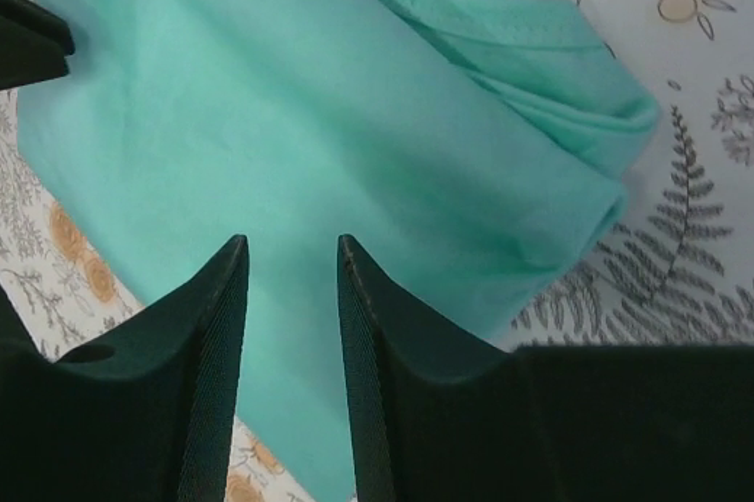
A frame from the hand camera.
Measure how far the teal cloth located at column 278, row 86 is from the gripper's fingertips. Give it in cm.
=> 6.4 centimeters
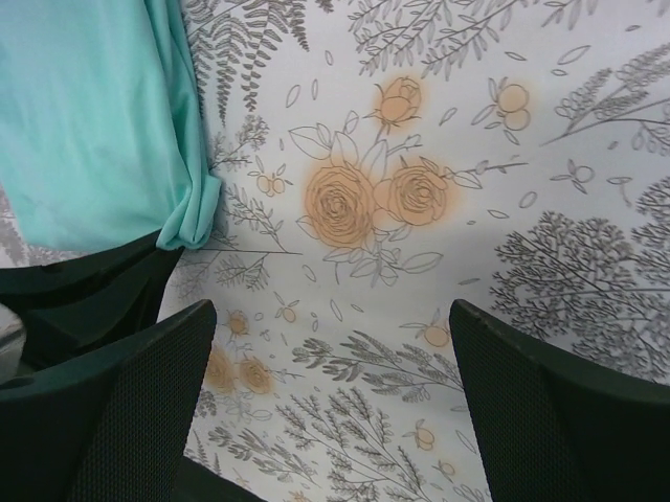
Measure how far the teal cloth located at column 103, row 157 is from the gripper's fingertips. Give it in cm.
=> 19.3 centimeters
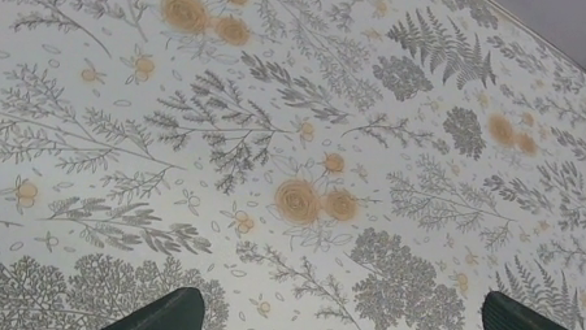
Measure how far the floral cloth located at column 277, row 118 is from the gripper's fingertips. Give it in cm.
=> 31.3 centimeters
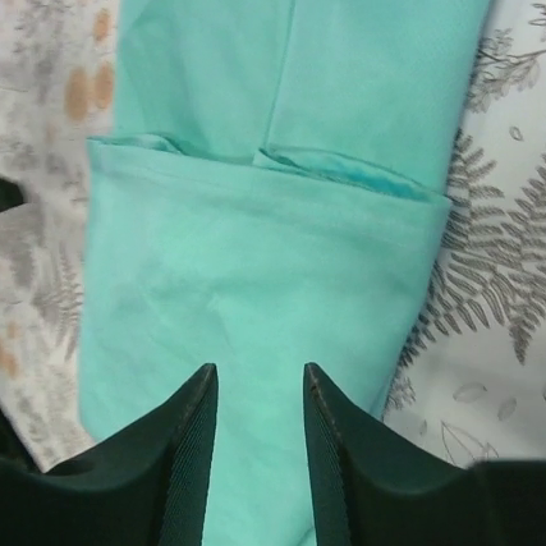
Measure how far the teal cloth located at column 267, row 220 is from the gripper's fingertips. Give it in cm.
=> 8.4 centimeters
